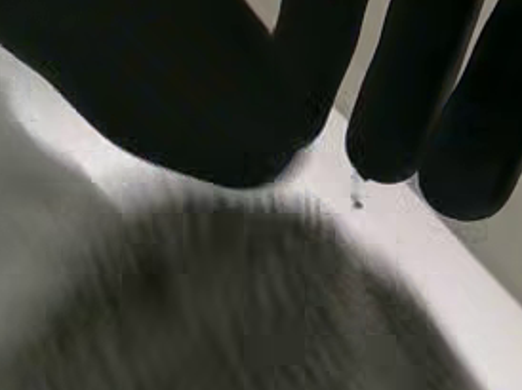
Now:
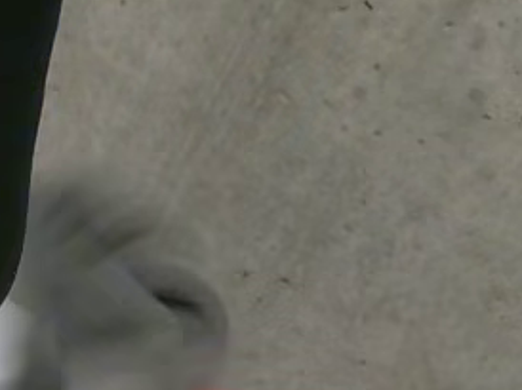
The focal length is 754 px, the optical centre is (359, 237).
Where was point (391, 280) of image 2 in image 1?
out of view
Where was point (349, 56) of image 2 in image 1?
out of view
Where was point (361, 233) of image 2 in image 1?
out of view
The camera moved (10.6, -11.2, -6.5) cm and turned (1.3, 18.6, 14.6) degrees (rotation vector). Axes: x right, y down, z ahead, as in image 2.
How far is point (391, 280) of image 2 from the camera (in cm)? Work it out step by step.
Match in image 1: out of view, so can't triangulate
Estimated depth ≈ 68.9 cm
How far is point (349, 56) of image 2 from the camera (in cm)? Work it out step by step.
Match in image 1: out of view, so can't triangulate
Estimated depth ≈ 68.3 cm
